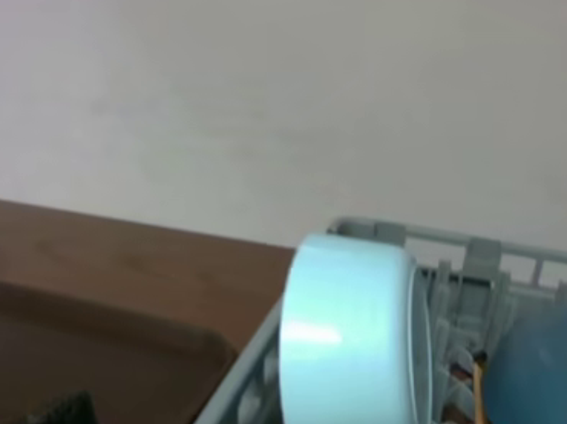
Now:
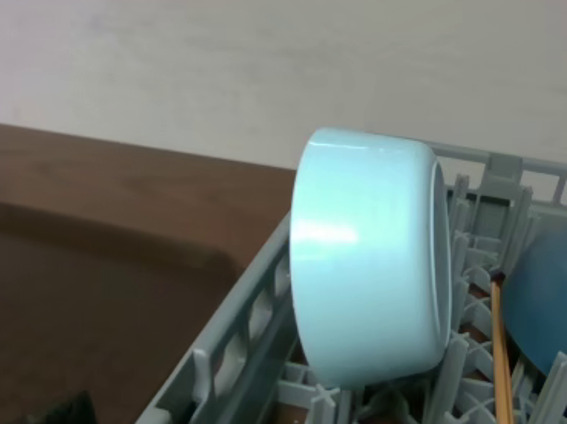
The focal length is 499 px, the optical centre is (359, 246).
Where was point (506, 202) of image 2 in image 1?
[487, 283]
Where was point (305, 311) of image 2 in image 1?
[292, 411]
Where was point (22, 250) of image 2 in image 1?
[16, 330]
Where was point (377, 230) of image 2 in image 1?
[359, 334]
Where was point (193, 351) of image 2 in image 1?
out of view
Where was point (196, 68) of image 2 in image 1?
[194, 152]
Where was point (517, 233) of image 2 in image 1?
[497, 315]
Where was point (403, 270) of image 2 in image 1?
[383, 371]
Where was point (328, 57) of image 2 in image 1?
[319, 144]
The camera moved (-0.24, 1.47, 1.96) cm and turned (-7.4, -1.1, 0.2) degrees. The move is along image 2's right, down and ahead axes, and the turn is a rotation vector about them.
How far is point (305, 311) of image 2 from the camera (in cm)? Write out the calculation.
Same point in image 1: (292, 411)
Lens distortion: small
Corrected for the turn = (292, 411) rotated by (7.4, 1.1, -0.2) degrees = (304, 342)
Shift in y = 342 - 311 = 31 px
Pixels from centre = 342 - 246 = 96 px
Depth = (focal length · move down - pixels from centre · move ahead) / shift = (499 · 1.47 - 96 · 1.96) / 31 = (733.53 - 188.16) / 31 = 545.37 / 31 = 17.6 cm
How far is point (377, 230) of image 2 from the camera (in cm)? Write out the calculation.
Same point in image 1: (359, 334)
Lens distortion: small
Corrected for the turn = (359, 334) rotated by (7.4, 1.1, -0.2) degrees = (369, 269)
Shift in y = 269 - 230 = 39 px
Pixels from centre = 269 - 246 = 23 px
Depth = (focal length · move down - pixels from centre · move ahead) / shift = (499 · 1.47 - 23 · 1.96) / 39 = (733.53 - 45.08) / 39 = 688.45 / 39 = 17.7 cm
